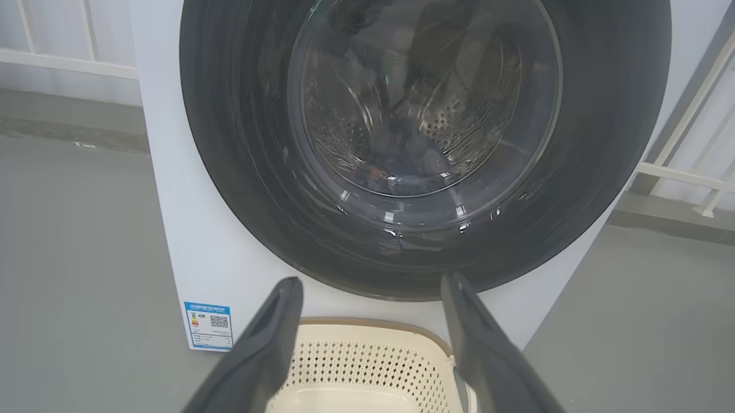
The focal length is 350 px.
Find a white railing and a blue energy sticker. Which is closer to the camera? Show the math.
White railing: pixel (704, 167), depth ≈ 139.7 cm
Blue energy sticker: pixel (206, 317), depth ≈ 52.7 cm
Comparison: 52.7 < 139.7
Answer: blue energy sticker
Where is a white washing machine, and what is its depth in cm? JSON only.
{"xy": [406, 118], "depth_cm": 41.8}
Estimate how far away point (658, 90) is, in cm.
32.4
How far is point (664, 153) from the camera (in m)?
1.34
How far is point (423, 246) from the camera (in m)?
0.45
